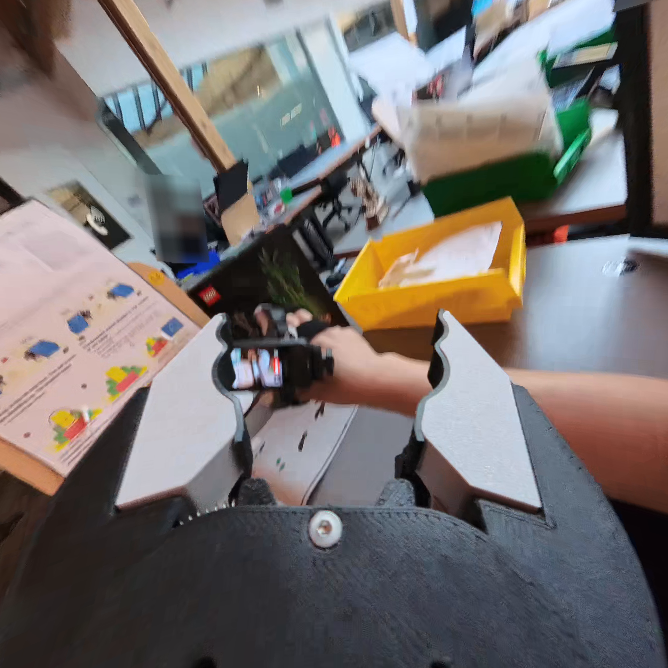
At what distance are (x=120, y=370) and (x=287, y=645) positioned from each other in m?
0.539

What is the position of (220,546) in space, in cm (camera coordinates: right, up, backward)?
(-2.0, -3.6, -4.8)

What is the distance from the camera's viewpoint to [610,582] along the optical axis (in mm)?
47

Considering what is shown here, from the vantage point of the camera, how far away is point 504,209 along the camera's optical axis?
1.603 feet

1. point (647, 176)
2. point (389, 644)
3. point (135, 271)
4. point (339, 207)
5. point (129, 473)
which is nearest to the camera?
point (389, 644)

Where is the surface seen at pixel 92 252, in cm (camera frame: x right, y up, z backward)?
(-39.8, 13.5, -46.1)

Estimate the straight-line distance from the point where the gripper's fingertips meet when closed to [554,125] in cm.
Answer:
70.3

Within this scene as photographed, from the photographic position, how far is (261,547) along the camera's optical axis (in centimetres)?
4.8

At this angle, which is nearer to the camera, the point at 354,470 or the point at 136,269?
the point at 354,470

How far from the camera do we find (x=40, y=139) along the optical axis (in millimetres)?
3200

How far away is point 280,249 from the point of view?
0.467 m

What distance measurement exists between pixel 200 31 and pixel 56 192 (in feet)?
9.319

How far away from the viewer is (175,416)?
0.250 feet

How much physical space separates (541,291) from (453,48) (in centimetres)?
508.4

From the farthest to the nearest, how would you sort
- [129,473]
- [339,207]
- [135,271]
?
[339,207]
[135,271]
[129,473]

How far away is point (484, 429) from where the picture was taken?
0.236 ft

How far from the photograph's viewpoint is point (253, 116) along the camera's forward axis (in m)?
4.394

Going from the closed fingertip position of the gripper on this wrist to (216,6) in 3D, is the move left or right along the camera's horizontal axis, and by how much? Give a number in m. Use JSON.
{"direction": "left", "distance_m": 1.610}

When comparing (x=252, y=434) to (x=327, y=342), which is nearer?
(x=327, y=342)

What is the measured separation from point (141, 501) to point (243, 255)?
0.433 meters

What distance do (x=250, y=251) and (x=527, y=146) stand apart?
0.545 metres

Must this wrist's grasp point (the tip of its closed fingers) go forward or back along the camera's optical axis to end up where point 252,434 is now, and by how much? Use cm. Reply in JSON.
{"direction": "forward", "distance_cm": 37.6}

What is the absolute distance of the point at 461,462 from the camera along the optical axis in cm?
6.5

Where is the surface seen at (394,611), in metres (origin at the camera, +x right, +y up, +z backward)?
(0.009, -0.041, -0.041)

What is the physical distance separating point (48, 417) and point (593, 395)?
65.0 cm

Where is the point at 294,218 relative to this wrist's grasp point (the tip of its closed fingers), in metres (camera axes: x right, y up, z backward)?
(-0.304, 0.871, -1.993)

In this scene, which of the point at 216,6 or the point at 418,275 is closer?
the point at 418,275
